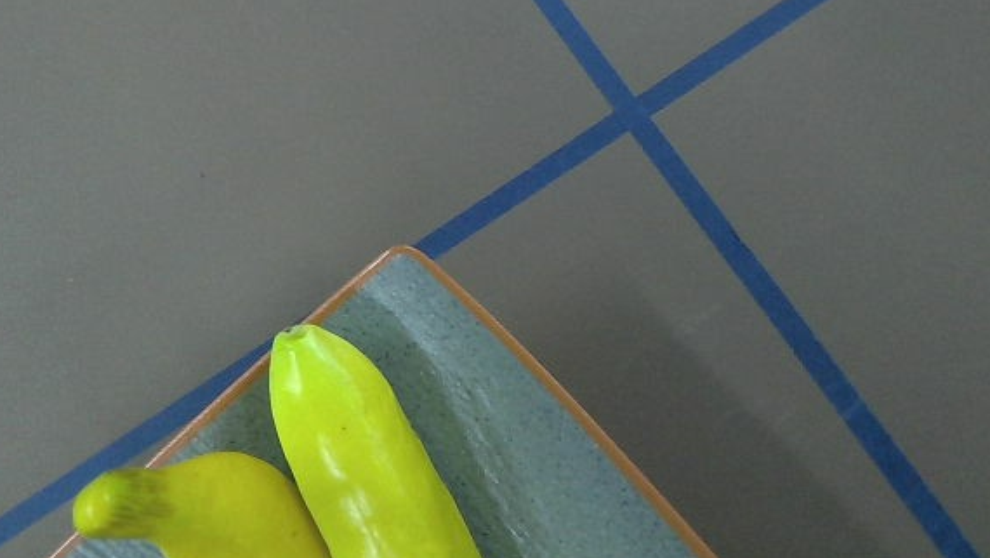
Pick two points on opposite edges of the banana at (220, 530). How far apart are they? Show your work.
Real span ~ 6.5 cm
Endpoints: (77, 530), (316, 530)
Span in pixels = 316 - 77 = 239 px
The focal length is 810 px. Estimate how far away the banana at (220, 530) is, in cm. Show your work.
Distance from the camera = focal length * real span / span in pixels = 810 * 6.5 / 239 = 22.0 cm
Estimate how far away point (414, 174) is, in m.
0.34
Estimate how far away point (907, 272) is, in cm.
30.4
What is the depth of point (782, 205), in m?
0.32
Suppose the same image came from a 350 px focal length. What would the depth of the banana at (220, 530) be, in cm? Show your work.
Distance from the camera = focal length * real span / span in pixels = 350 * 6.5 / 239 = 9.5 cm
